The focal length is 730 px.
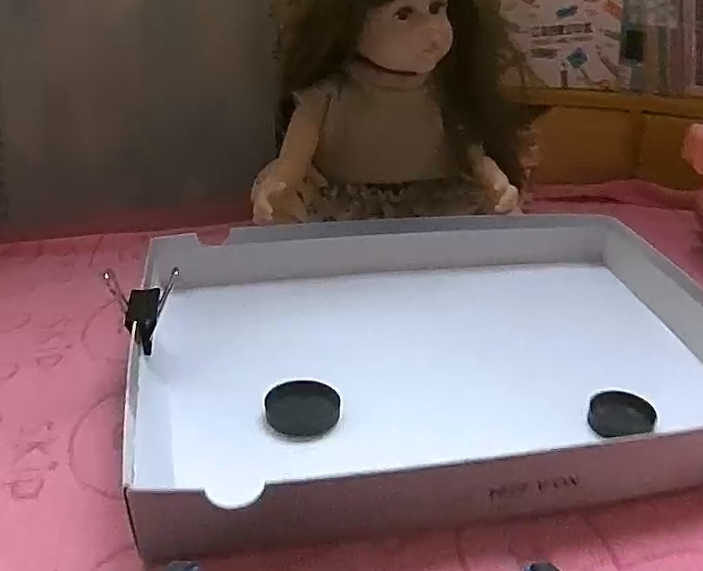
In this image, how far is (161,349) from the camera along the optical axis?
0.37 meters

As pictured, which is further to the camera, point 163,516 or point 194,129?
point 194,129

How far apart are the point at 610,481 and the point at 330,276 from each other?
23.4 centimetres

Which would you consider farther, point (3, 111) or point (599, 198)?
point (599, 198)

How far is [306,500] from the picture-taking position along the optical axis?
9.53 inches

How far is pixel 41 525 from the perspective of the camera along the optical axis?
260 millimetres

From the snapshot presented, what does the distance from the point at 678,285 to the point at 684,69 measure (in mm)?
332

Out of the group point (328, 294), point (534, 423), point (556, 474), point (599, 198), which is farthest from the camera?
point (599, 198)

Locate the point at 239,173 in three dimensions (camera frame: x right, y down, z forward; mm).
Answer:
(-86, -88, 557)

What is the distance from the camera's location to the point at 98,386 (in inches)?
13.76

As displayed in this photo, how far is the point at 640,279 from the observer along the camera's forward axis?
1.451 feet

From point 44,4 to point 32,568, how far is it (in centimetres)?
42.0

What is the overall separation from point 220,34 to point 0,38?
0.553 ft

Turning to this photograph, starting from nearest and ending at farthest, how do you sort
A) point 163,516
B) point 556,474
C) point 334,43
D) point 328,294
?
point 163,516
point 556,474
point 328,294
point 334,43

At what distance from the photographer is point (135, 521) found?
0.23 metres

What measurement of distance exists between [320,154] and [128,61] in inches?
6.53

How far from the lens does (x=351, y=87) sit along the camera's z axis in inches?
19.34

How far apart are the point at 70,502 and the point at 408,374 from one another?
0.568 feet

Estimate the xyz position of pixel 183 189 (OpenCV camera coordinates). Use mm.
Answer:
(-129, -76, 550)

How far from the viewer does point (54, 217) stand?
0.53 meters

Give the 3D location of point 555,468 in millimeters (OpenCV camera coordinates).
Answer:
(76, 67, 258)

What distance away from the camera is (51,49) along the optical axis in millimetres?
500

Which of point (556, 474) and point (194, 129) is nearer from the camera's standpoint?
point (556, 474)
